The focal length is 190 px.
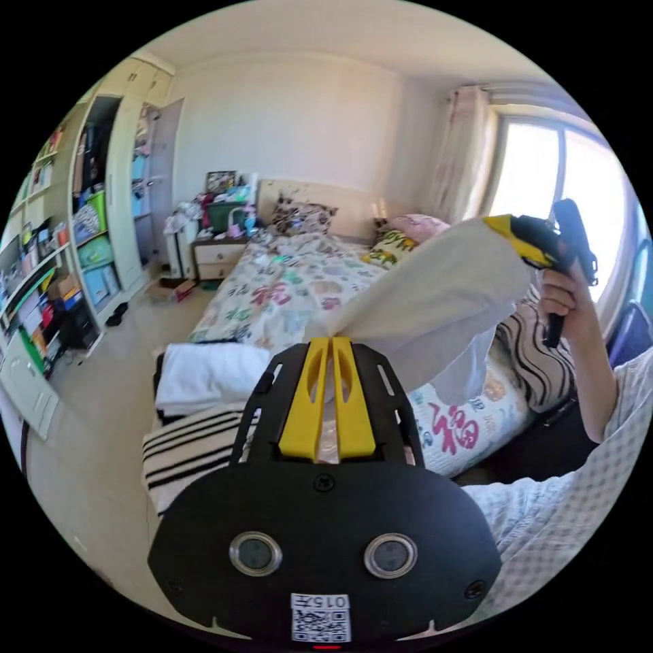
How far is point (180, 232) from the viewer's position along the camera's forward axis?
4.662ft

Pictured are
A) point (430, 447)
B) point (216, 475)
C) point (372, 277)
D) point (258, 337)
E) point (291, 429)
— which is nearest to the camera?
point (216, 475)

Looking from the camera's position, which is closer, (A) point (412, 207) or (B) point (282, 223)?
(B) point (282, 223)

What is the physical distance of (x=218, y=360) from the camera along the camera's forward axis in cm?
43.1

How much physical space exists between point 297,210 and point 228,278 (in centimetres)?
110.8

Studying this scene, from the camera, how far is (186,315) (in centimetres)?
142.8

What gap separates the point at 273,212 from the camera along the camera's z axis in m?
1.747

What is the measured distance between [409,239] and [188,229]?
2184mm

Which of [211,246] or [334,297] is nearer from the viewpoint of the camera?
[334,297]

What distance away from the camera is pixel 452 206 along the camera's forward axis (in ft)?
4.973

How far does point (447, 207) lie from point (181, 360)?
250.8cm

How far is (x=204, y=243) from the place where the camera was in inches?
59.79

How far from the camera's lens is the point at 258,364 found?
0.497 m

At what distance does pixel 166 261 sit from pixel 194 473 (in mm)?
2732

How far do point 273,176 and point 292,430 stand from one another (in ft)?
8.180

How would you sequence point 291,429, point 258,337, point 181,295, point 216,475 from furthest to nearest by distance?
point 181,295
point 258,337
point 291,429
point 216,475

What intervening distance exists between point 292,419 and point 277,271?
1.251 m

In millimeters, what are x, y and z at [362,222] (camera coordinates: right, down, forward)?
(398, -1361, 2102)

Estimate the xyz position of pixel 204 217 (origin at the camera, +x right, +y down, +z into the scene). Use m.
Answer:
(-1.288, -1.195, 1.497)

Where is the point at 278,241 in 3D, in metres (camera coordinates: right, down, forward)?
(-0.457, -0.820, 1.560)

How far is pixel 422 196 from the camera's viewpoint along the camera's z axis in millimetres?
1954

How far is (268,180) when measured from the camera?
1653 millimetres

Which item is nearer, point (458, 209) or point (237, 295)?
point (237, 295)
